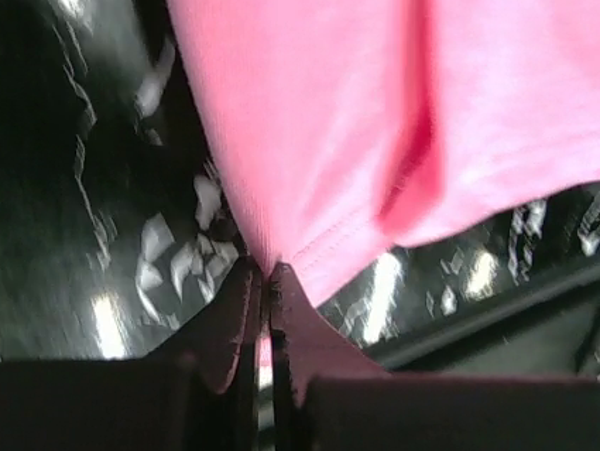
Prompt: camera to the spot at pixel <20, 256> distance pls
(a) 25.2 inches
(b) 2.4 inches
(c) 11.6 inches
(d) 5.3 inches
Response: d

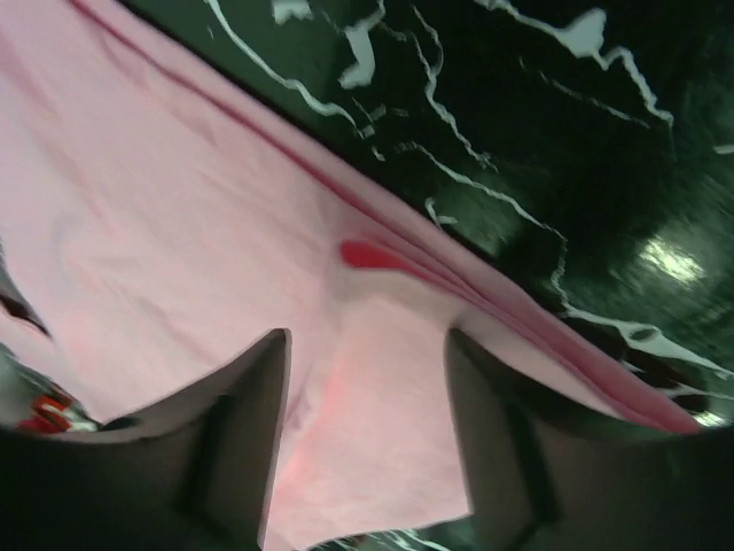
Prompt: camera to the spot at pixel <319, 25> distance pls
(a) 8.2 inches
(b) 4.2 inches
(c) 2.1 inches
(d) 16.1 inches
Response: b

